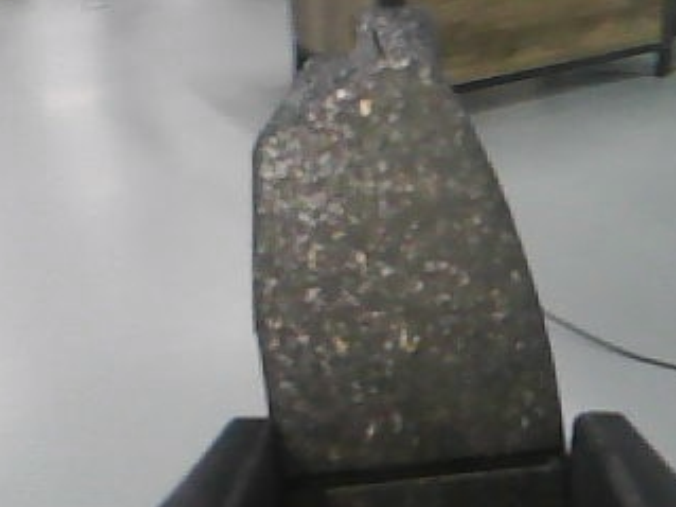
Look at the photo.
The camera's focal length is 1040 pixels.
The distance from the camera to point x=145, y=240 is 2.65m.
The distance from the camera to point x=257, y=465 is 0.09m.
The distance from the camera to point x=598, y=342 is 2.15m.
